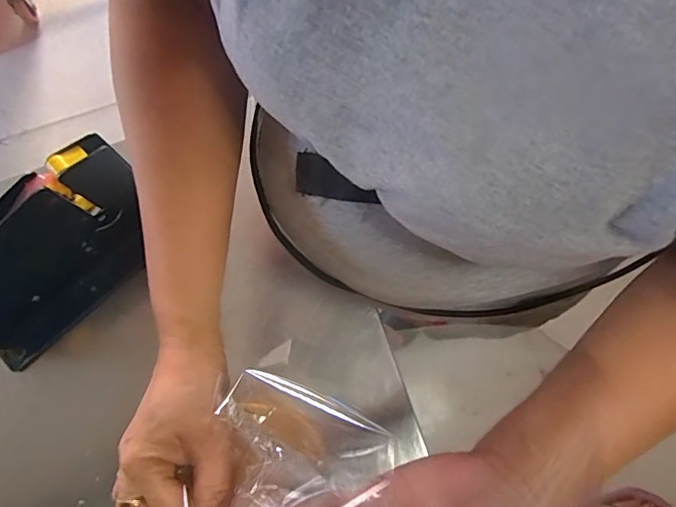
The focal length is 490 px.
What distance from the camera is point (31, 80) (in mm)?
1292

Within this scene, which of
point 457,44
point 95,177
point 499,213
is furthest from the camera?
point 95,177

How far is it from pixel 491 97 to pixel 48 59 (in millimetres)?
1454

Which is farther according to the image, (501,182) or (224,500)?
(224,500)

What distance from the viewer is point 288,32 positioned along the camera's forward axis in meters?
0.201

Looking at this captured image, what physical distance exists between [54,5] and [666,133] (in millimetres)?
1586

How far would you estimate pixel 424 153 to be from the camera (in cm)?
20.6

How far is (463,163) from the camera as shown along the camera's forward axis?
20.0 cm

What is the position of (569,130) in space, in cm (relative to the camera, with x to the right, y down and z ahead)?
(8.2, -4.3, 18.0)

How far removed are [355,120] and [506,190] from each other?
0.071 meters

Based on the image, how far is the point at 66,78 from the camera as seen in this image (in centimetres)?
127.8

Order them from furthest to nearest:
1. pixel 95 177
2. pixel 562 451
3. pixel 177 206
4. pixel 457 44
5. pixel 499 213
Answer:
pixel 95 177 → pixel 177 206 → pixel 562 451 → pixel 499 213 → pixel 457 44

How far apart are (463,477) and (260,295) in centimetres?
26.6

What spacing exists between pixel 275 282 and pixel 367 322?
0.097m

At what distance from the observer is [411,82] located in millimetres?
193

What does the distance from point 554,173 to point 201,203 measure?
0.196 meters

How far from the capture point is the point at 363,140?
0.225 m

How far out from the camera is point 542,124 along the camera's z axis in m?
0.181

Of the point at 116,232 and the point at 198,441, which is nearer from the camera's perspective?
the point at 198,441

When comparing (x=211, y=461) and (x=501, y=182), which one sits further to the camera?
(x=211, y=461)

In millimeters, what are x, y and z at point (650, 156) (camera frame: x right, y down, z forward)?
(108, -33, 176)

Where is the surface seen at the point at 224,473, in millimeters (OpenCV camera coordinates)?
(-64, 125, 271)

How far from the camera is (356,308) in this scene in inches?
18.69
